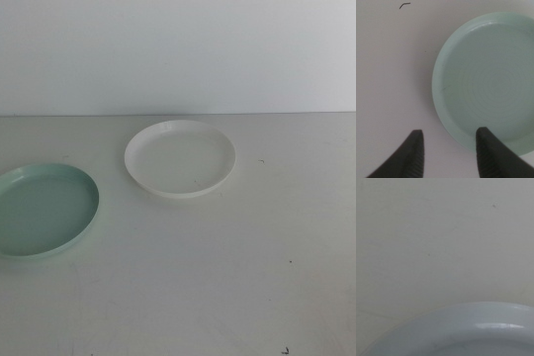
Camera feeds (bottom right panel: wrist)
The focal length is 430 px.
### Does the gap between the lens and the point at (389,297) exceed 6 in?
yep

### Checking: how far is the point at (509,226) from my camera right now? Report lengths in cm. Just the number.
40.6

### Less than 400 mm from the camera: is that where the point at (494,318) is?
yep

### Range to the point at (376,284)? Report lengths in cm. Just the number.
32.7

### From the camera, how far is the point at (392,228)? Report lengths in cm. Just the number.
38.2

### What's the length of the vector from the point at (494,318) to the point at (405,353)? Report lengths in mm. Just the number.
63

